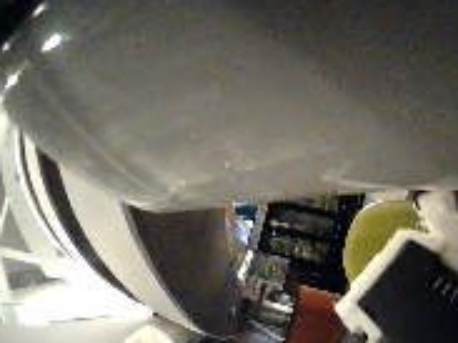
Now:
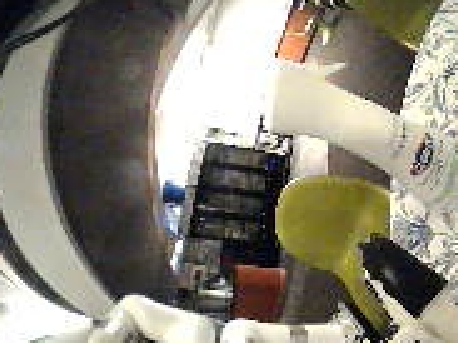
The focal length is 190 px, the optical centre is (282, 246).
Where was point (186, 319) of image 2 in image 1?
out of view
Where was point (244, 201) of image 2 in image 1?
[315, 220]
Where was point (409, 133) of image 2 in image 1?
moved
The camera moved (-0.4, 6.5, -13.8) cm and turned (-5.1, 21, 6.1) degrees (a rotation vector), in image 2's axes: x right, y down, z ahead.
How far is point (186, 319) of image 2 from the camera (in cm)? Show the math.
In image 1: out of view, so can't triangulate
Depth ≈ 36.4 cm
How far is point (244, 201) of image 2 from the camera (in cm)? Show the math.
In image 1: (315, 220)
Lens distortion: small
With the camera's turn undone = (315, 220) rotated by (5.1, -21, -6.1) degrees = (241, 202)
Shift in x = 241 − 244 = -3 px, too small to triangulate
Depth ≈ 361.8 cm
